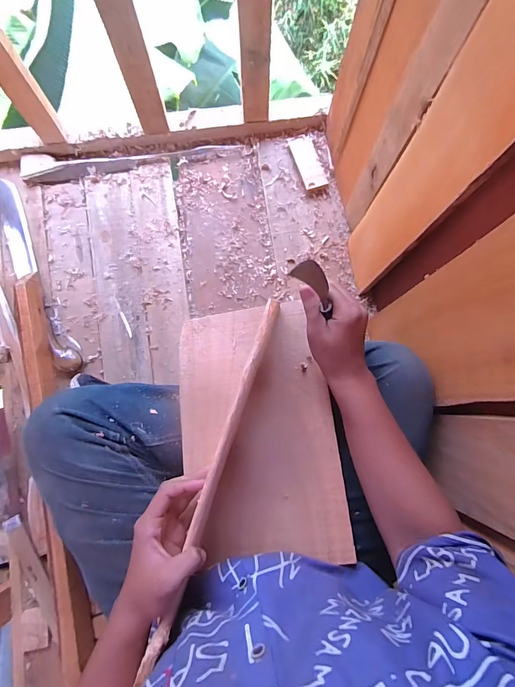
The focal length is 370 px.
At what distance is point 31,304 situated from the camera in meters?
0.64

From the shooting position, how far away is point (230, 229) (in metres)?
0.74

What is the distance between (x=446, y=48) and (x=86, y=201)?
655 mm

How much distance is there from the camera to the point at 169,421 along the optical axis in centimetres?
50.8

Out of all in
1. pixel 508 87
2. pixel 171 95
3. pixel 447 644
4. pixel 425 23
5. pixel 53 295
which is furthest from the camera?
pixel 171 95

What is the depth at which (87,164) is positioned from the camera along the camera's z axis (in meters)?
0.74

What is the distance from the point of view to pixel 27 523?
622mm

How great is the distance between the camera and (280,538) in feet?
1.45

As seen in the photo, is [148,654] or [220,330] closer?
[148,654]

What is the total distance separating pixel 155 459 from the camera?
19.31 inches

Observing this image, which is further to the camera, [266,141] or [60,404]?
[266,141]

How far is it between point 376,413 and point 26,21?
145.8 centimetres

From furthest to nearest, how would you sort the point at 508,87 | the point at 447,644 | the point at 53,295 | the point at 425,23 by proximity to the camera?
1. the point at 53,295
2. the point at 425,23
3. the point at 508,87
4. the point at 447,644

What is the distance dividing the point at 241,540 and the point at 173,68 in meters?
1.33

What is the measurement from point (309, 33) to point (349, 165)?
6.573ft

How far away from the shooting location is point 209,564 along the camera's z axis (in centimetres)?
43.1

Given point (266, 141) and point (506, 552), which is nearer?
point (506, 552)

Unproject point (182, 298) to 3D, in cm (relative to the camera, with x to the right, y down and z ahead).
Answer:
(-14.6, -8.8, 71.3)

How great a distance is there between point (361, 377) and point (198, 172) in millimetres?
571

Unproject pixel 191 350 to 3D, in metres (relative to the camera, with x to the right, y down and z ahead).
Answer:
(-0.094, 0.010, 0.525)

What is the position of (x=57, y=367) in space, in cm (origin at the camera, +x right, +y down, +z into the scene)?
(-36.6, 4.3, 66.9)

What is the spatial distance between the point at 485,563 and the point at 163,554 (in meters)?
0.30

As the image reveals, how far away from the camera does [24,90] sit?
1.987 feet
